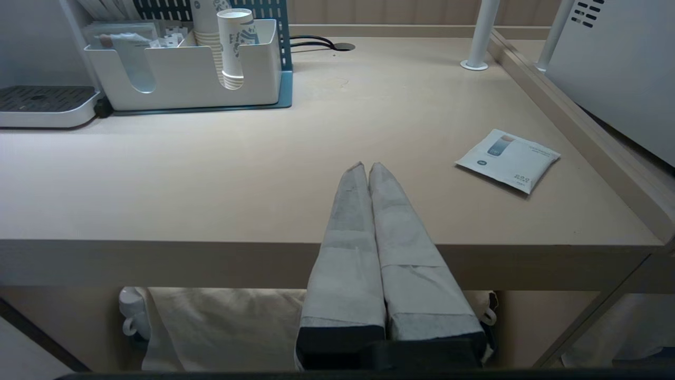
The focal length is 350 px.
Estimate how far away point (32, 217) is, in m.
0.394
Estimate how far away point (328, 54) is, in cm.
77.1
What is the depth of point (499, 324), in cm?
70.8
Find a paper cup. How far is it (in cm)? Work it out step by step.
Pixel: (238, 30)
Edges: (222, 44), (258, 39)
Span in the image = sqrt((258 - 222)**2 + (44 - 39)**2) = 36 px
True span ~ 5.5 cm
Distance = focal length * true span / span in the image = 350 * 5.5 / 36 = 53.5 cm
